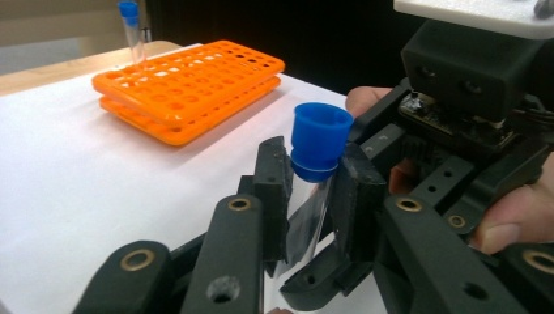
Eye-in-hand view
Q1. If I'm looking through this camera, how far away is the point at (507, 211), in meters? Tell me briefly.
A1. Relative to the camera, the point at (507, 211) sits at a depth of 0.103 meters.

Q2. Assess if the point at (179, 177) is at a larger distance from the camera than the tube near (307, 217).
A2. yes

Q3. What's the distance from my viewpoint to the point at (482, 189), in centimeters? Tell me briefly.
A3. In camera coordinates, the point at (482, 189) has a depth of 10.3 centimeters.

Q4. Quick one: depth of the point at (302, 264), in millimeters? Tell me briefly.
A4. The camera is separated from the point at (302, 264) by 105 millimeters.

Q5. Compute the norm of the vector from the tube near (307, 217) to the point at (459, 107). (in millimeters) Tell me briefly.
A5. Taking depth into account, the tube near (307, 217) and the point at (459, 107) are 95 millimeters apart.

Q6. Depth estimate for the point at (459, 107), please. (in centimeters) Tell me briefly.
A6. The point at (459, 107) has a depth from the camera of 13.3 centimeters.

